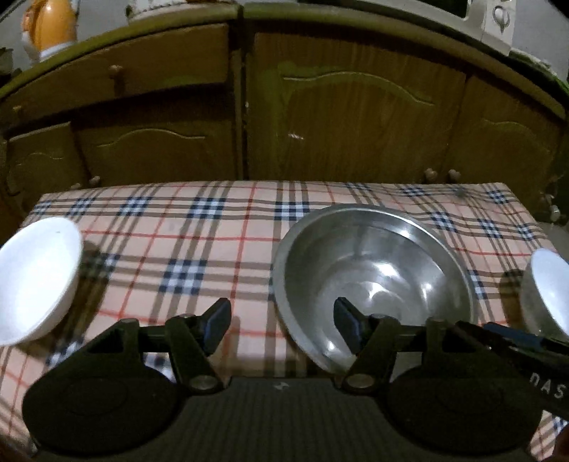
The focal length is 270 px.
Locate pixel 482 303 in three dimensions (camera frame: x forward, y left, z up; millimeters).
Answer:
(216, -208, -63)

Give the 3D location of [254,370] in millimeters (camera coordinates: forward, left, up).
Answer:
(172, 20, -90)

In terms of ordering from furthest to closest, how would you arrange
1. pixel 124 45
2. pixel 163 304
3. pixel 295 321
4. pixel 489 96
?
1. pixel 489 96
2. pixel 124 45
3. pixel 163 304
4. pixel 295 321

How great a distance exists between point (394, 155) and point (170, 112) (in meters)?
0.395

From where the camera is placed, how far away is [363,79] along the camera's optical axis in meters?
0.336

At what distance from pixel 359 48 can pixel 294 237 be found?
31.7cm

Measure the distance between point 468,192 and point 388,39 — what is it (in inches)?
11.18

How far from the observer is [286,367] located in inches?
6.87

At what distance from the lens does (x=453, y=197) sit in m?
0.349

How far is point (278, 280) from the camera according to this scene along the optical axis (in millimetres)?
174

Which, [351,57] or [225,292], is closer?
[225,292]

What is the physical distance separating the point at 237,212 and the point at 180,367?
0.234 meters

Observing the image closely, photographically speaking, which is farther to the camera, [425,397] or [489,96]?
[489,96]

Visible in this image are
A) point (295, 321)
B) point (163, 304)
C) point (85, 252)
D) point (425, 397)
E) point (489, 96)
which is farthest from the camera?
point (489, 96)

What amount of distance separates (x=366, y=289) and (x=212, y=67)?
0.362 meters

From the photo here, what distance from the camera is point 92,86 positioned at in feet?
1.038

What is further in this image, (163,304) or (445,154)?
(445,154)

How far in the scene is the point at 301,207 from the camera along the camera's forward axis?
0.983 ft

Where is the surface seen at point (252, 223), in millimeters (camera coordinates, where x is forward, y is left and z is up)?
(277, 33, 20)

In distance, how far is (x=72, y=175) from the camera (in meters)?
0.454

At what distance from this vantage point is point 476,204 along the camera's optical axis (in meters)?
0.342

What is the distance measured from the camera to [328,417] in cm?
4.8

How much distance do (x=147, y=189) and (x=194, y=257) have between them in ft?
0.500
